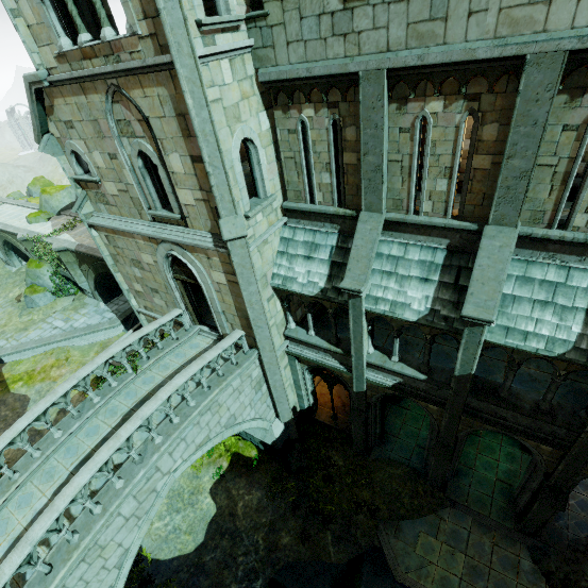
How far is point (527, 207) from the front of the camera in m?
7.79

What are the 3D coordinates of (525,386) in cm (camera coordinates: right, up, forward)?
(751, -301, 1094)

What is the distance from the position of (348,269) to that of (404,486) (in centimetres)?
988

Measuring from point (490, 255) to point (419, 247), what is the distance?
6.12ft

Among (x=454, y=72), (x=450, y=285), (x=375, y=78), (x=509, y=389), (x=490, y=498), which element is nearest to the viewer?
(x=454, y=72)

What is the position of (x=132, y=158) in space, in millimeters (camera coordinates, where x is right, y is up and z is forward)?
(-4797, 3999, 10210)

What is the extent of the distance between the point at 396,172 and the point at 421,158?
3326mm

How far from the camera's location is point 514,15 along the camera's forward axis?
237 inches

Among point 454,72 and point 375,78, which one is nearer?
point 454,72

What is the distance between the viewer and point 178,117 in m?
8.31

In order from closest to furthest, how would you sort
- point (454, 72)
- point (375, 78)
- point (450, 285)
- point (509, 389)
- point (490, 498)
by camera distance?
point (454, 72)
point (375, 78)
point (450, 285)
point (509, 389)
point (490, 498)

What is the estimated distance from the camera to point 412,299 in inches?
374

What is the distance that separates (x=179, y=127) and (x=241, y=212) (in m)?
2.58

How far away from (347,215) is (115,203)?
8.17 m

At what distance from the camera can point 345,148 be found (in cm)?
921

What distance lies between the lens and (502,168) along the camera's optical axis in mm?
7389

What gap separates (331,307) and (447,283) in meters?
3.73

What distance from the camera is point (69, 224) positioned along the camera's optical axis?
25.4 m

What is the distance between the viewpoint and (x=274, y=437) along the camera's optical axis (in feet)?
47.4

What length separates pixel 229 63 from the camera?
8295 mm

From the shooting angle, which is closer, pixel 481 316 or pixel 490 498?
pixel 481 316

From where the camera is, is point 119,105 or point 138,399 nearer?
point 119,105

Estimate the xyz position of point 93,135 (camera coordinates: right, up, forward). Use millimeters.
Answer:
(-6104, 4802, 10466)
